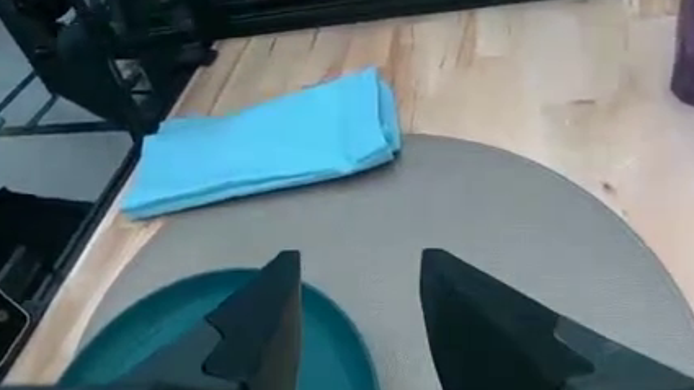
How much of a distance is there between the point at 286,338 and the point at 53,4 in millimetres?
762

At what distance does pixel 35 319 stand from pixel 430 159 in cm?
32.4

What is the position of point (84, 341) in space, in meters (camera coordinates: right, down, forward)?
(-0.185, 0.104, 0.361)

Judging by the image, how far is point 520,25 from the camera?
533 mm

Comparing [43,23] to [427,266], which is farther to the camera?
[43,23]

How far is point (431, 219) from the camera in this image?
380 mm

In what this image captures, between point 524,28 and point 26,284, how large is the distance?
497mm

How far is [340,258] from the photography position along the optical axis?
1.214 ft

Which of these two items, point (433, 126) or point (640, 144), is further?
point (433, 126)

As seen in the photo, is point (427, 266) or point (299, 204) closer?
point (427, 266)

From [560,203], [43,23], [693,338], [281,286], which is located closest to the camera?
[281,286]

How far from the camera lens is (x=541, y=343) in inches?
2.69

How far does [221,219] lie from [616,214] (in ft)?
0.928

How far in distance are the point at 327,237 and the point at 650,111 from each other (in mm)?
262

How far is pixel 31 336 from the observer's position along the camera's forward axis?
37.2 cm

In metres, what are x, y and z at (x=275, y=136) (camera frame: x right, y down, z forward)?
(-0.063, -0.051, 0.457)

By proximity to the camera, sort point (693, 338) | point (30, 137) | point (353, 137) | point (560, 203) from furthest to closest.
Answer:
point (30, 137)
point (353, 137)
point (560, 203)
point (693, 338)

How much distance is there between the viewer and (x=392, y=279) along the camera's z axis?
350mm

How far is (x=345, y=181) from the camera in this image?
0.424m

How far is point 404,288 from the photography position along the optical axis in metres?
0.345

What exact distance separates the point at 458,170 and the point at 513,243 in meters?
0.079

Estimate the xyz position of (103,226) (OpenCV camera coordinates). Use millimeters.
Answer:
(-212, 27, 446)

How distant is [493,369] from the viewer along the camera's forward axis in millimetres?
75
